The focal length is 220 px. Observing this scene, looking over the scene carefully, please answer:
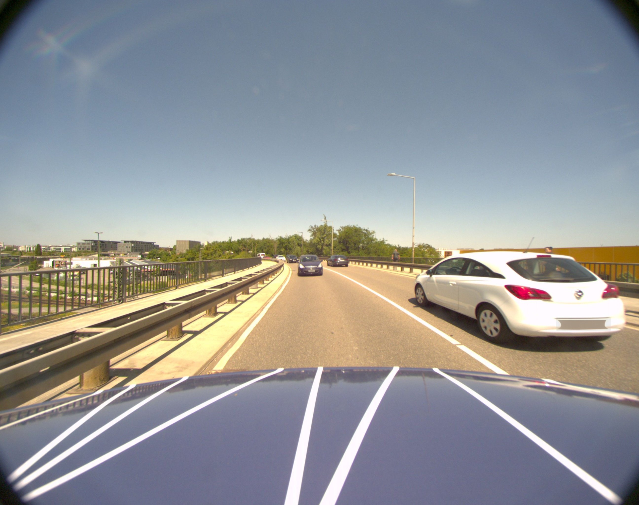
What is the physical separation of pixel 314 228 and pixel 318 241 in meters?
5.61

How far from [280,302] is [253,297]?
1158 mm

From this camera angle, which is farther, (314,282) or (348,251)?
(348,251)

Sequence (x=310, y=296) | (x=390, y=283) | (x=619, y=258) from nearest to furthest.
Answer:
(x=310, y=296) < (x=390, y=283) < (x=619, y=258)

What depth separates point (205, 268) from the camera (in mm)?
10555

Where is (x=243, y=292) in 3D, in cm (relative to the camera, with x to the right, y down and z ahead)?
(-220, 108, 642)

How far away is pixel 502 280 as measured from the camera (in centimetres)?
356

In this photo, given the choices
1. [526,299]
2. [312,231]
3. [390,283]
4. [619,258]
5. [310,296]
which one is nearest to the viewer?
[526,299]

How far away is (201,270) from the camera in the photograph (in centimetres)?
1015

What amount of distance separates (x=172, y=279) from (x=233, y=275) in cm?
710

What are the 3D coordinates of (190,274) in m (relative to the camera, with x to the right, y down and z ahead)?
(-5.40, 0.82, 9.29)

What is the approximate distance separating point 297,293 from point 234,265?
744 centimetres

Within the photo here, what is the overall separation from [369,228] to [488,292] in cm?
4903

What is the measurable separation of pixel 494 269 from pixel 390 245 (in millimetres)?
66405

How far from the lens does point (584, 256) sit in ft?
255

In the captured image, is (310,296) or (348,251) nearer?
(310,296)

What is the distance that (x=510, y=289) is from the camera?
12.0ft

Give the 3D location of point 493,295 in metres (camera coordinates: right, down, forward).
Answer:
(2.76, 0.65, 3.57)

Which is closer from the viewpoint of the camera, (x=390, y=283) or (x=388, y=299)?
(x=388, y=299)

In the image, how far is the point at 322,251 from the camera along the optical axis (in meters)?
57.4

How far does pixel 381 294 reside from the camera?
28.5 ft

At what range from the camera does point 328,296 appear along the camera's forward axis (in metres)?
8.76

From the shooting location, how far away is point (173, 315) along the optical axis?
11.8 feet
